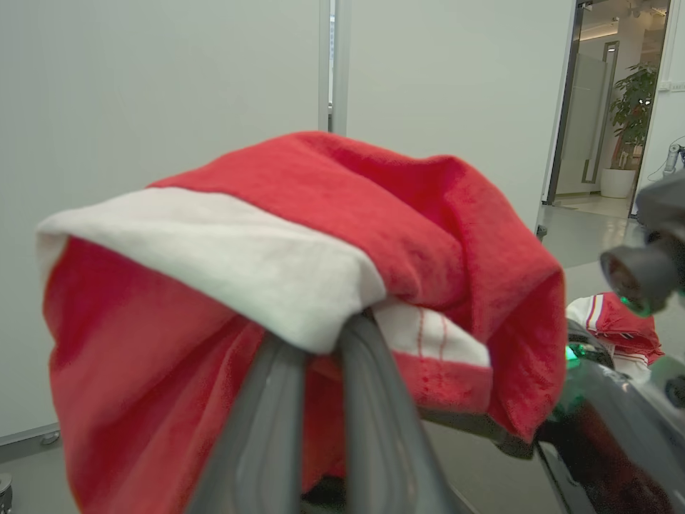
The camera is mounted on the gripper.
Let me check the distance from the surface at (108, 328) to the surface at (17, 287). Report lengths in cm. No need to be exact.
73 centimetres.
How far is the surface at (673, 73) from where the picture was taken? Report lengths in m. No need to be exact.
3.17 metres.
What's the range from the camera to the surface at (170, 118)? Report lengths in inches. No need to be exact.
26 inches.
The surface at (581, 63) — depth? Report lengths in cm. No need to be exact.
413 centimetres.
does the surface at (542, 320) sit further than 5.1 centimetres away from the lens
Yes.
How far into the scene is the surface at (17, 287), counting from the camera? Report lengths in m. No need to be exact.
0.59 metres.
